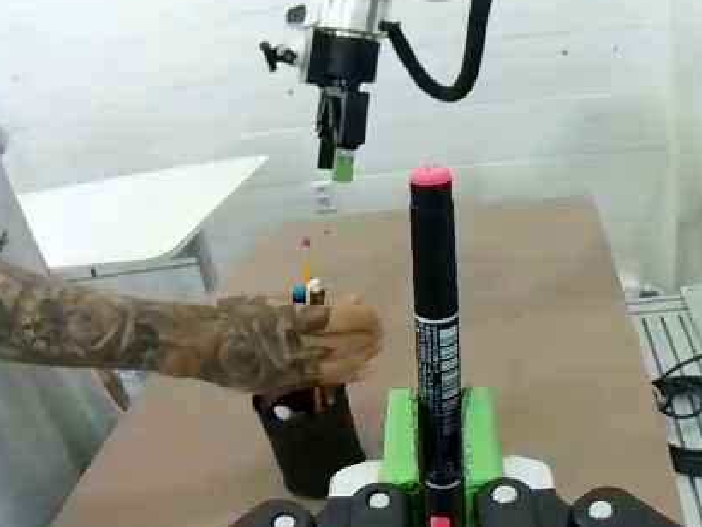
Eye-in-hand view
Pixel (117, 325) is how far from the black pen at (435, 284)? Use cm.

40 centimetres

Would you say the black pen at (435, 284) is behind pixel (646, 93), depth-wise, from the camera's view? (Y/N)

N

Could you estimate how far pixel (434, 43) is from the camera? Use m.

1.78 metres

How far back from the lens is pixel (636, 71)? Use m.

1.65 metres

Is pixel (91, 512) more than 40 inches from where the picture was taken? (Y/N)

N

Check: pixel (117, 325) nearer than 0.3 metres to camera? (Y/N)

N

